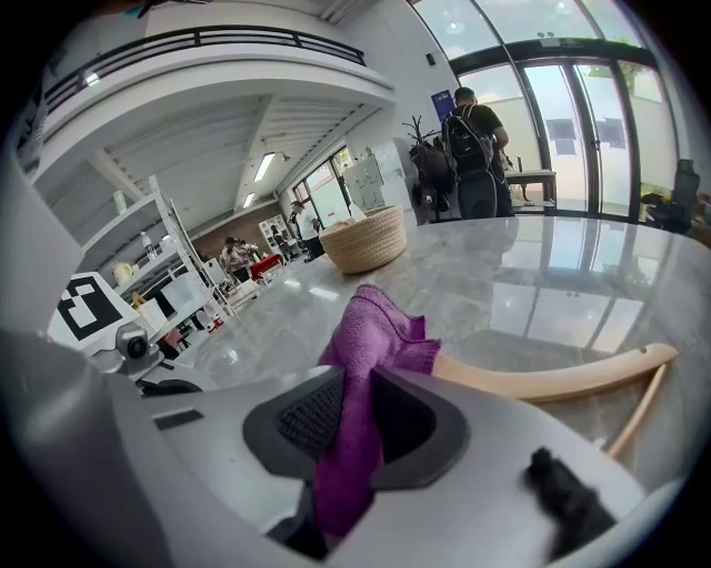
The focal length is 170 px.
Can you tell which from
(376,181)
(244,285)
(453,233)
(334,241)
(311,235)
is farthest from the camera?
(311,235)

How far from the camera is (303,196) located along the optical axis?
507.6 cm

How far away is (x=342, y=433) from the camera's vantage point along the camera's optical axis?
0.276 feet

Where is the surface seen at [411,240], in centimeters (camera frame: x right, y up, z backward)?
(13.2, 10.9, -40.1)

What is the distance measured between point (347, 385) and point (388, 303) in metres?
0.065

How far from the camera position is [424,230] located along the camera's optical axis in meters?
0.443

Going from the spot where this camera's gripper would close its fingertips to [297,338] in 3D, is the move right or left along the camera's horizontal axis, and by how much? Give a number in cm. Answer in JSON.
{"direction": "left", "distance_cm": 7.7}

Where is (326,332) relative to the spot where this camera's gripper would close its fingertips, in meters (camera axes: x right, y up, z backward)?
(-0.035, -0.009, -0.102)

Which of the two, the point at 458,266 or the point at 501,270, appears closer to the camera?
the point at 501,270

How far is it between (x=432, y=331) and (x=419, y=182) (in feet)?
9.431

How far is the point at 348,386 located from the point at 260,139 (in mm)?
3720

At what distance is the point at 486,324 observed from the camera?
132 mm

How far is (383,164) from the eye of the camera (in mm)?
2495

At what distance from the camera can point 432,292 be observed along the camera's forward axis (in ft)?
0.665

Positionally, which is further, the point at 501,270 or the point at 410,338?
the point at 501,270

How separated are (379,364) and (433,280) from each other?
16.5 cm

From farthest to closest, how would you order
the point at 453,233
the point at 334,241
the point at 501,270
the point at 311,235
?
the point at 311,235, the point at 453,233, the point at 334,241, the point at 501,270

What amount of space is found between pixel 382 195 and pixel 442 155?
50.17 inches

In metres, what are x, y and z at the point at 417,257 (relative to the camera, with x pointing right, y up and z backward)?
(0.110, 0.049, -0.304)

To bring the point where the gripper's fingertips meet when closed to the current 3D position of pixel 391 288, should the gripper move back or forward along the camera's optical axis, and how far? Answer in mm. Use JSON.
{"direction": "forward", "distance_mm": 137}

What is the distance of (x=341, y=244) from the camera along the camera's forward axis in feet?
0.965

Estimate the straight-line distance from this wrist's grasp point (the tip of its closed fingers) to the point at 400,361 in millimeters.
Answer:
36

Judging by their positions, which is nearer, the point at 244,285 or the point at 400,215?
the point at 400,215

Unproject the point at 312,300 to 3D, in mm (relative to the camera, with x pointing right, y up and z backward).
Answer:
(-85, -30, -304)

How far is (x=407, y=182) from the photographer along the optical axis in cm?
239.4

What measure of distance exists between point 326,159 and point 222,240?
4.053 meters

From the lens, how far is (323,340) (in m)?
0.196
